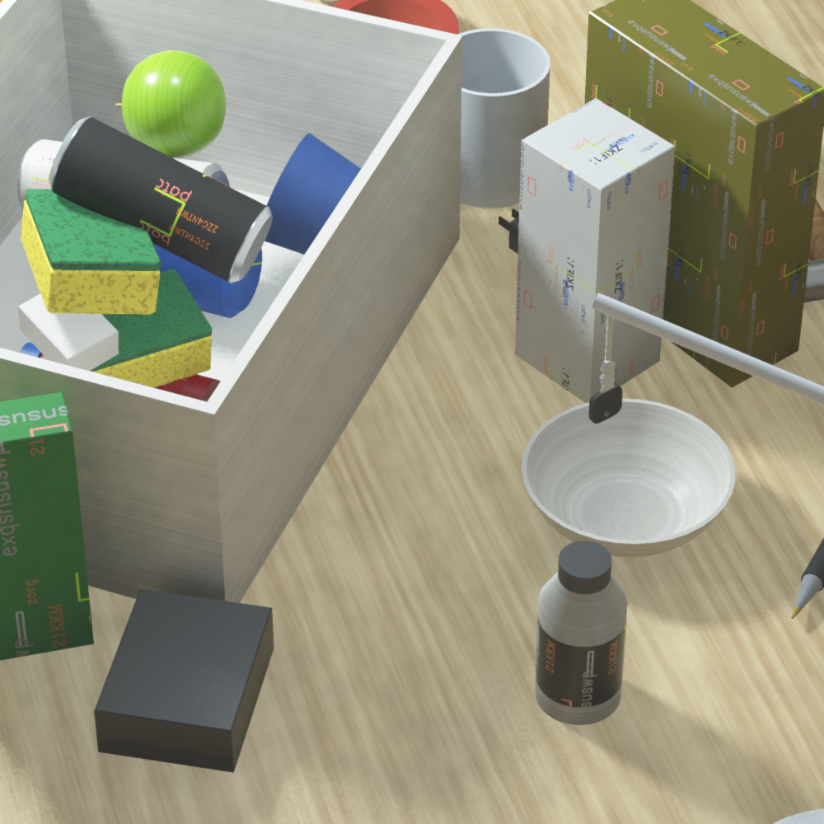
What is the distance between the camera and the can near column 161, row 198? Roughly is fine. Approximately 1.9 m.
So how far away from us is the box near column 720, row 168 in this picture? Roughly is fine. Approximately 1.9 m.
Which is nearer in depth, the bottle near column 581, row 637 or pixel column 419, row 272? The bottle near column 581, row 637.
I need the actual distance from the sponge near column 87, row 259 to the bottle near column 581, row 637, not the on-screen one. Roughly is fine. Approximately 0.4 m.
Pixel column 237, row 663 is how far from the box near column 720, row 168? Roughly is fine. Approximately 0.4 m.
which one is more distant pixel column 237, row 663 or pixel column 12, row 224 Pixel column 12, row 224.
